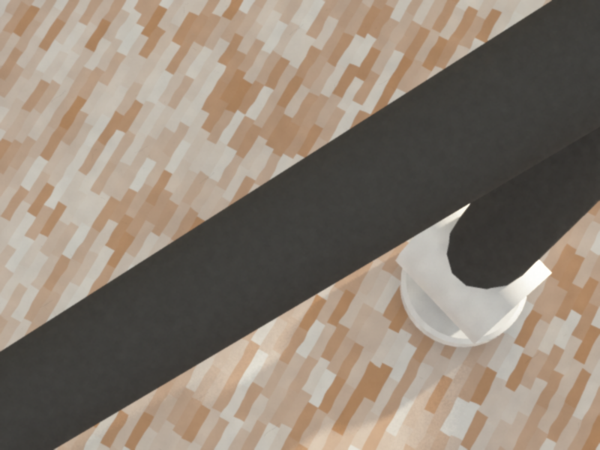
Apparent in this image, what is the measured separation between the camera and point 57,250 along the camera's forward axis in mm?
874

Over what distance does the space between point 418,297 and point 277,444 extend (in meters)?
0.171

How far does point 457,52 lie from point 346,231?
0.477 metres

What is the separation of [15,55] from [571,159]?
571 mm

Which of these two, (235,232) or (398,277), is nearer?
(235,232)

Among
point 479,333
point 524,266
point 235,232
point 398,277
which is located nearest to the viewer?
point 235,232

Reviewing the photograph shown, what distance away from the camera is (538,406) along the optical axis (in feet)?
2.681

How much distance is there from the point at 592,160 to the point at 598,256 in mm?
326

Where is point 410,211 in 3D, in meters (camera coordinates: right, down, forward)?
(0.050, -0.006, 0.450)

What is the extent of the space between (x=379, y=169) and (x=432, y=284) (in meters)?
0.296

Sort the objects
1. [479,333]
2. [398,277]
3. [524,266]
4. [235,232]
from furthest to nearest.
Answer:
[398,277], [479,333], [524,266], [235,232]

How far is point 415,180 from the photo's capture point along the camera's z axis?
0.442 m

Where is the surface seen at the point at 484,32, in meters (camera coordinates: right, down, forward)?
(0.166, -0.174, 0.889)

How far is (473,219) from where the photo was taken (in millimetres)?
660

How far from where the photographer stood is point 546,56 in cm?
42.4

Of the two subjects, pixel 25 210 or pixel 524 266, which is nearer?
pixel 524 266

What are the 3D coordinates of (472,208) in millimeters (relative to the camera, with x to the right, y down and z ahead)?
(117, -11, 666)

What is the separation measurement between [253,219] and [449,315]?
308mm

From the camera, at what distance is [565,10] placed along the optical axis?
1.401 feet

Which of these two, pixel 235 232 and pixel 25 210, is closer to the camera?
pixel 235 232

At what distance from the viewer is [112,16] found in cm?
91.8

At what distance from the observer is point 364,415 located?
825mm

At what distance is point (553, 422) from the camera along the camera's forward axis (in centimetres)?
81.4
